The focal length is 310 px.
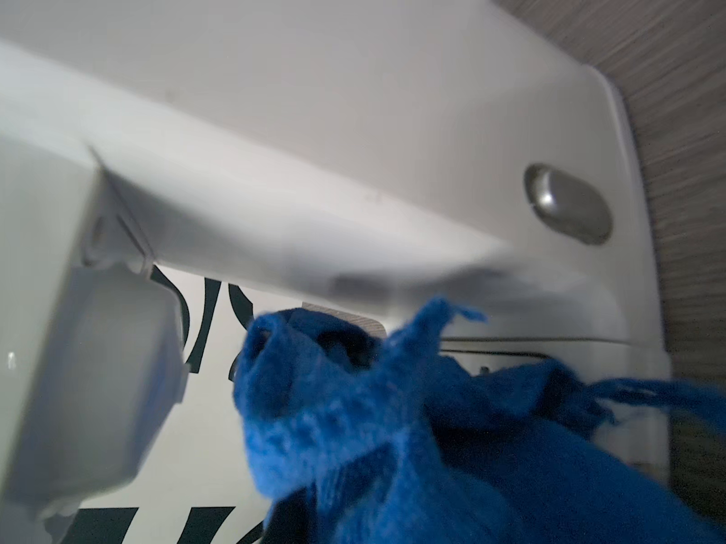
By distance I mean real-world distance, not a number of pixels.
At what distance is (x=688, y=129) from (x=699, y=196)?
0.83 inches

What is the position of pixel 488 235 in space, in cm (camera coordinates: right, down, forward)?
(2.9, -0.8, 7.4)

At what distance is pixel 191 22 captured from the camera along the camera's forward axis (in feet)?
0.174

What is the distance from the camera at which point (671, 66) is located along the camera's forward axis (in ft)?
0.361

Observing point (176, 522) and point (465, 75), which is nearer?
point (465, 75)

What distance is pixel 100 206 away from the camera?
58 mm

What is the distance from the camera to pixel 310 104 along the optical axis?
0.060m

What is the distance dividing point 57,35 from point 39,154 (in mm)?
20

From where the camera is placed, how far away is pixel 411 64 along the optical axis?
77 mm

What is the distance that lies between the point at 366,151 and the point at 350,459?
0.058 meters

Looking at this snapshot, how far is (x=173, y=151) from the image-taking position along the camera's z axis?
53mm

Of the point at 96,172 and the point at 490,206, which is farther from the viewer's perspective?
the point at 490,206

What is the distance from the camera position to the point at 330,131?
6.1 cm

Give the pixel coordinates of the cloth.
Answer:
[389, 423]

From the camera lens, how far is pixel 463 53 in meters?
0.086

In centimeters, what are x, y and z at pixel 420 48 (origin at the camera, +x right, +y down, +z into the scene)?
(1.4, -5.3, 7.9)

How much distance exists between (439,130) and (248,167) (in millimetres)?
46

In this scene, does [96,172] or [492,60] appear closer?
[96,172]
